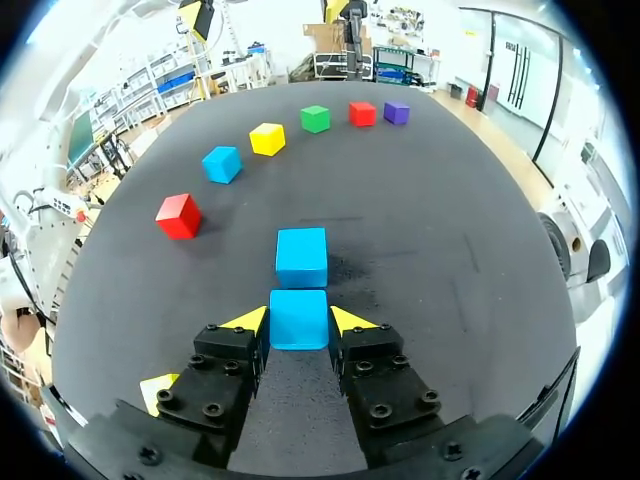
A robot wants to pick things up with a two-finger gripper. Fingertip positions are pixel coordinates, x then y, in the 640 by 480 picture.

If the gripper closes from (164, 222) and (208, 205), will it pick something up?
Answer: Yes

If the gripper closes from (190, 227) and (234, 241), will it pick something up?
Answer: No

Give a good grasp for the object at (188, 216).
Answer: [[168, 244], [199, 202]]

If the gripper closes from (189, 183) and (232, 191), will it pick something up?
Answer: No

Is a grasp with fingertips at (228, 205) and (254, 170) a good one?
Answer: No

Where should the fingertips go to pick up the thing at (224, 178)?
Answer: [[200, 171], [243, 177]]

